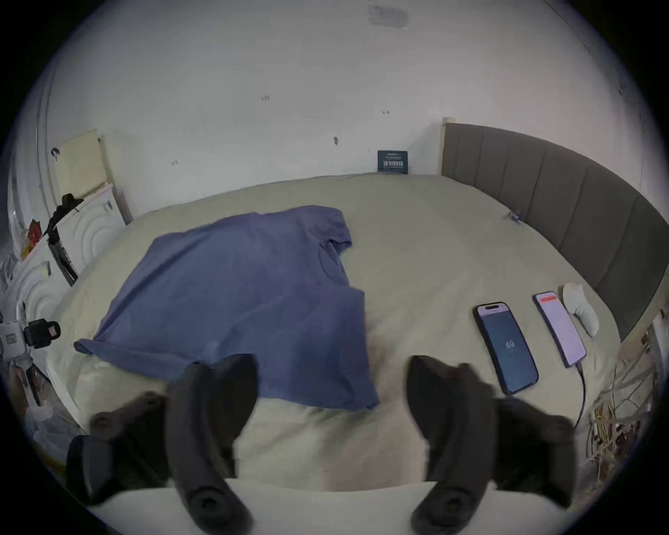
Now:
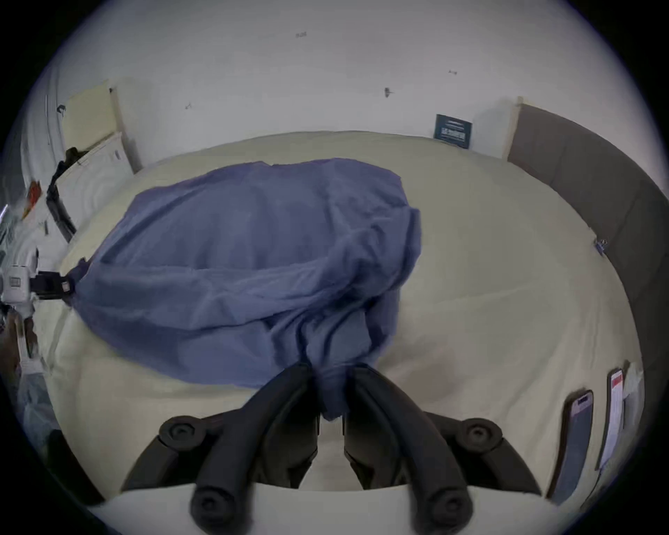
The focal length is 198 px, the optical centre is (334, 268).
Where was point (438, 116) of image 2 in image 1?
[379, 152]
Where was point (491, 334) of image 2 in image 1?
[394, 277]
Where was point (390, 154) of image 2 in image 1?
[339, 194]
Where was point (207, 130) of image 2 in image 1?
[193, 183]
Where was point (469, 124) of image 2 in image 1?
[405, 153]
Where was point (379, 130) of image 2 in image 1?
[333, 172]
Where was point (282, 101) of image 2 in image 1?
[255, 158]
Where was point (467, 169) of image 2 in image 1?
[396, 193]
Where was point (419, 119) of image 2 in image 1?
[364, 157]
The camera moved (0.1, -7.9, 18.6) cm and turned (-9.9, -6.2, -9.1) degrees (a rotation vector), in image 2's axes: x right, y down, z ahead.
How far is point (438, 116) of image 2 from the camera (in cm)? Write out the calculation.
Match in image 1: (379, 152)
Lens distortion: too large to triangulate
Estimated depth ≈ 60.0 cm
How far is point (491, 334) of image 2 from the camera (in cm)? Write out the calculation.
Match in image 1: (394, 277)
Lens distortion: too large to triangulate
Estimated depth ≈ 13.0 cm
